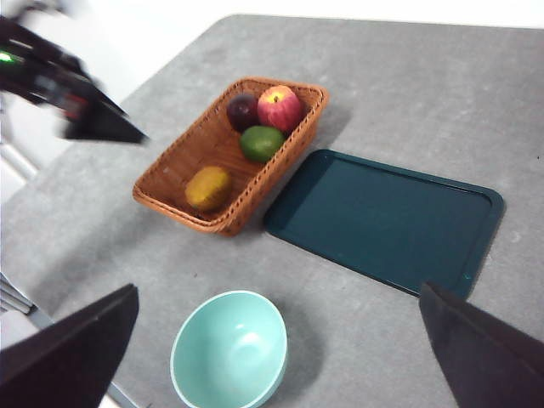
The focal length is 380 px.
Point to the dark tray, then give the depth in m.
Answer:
(388, 216), 0.480 m

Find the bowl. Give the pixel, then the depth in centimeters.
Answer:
(229,348), 42.6 centimeters

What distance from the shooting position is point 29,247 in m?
0.640

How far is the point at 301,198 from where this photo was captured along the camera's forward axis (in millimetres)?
538

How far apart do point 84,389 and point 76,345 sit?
0.013 metres

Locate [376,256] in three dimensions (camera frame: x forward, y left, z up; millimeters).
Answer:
(450, -114, -63)

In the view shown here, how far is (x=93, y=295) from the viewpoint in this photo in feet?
1.768

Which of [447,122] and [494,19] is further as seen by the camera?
[494,19]

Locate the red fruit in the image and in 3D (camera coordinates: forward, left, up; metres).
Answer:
(280, 106), at (0.565, -0.002, 0.142)

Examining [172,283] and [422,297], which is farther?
[172,283]

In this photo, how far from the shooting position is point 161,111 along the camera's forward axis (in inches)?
31.31

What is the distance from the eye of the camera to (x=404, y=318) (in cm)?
40.1

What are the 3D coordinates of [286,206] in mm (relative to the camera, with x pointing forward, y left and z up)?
(536, -10, -6)

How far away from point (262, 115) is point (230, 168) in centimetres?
9.8

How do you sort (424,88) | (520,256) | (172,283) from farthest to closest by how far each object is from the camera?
(424,88) → (172,283) → (520,256)

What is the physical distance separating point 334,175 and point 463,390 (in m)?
0.457

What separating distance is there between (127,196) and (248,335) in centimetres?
35.2

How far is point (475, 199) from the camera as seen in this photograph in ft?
1.508

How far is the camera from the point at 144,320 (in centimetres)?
49.0

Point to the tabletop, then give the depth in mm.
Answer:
(409, 76), 642 mm

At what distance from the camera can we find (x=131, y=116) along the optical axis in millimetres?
816
